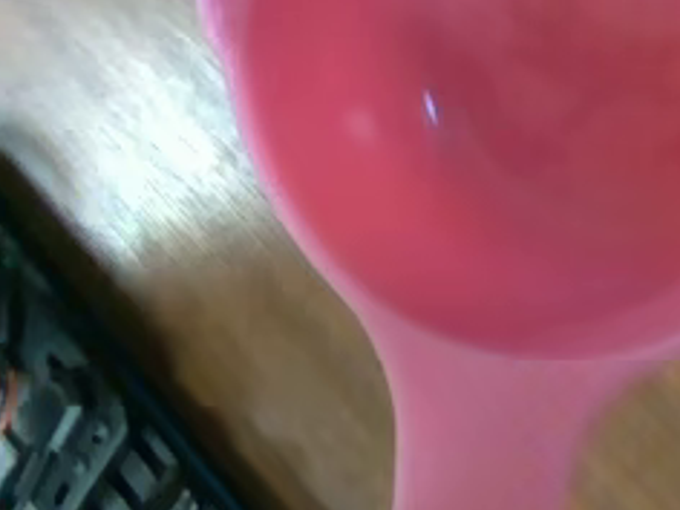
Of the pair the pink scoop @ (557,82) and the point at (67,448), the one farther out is the point at (67,448).
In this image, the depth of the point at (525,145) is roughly 11.7cm.
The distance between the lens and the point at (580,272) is 10.9cm.
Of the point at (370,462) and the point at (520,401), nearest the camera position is the point at (520,401).
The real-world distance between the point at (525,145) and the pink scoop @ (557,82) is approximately 0.9cm.
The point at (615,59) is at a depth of 11.3cm.
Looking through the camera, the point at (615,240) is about 11.1cm away.
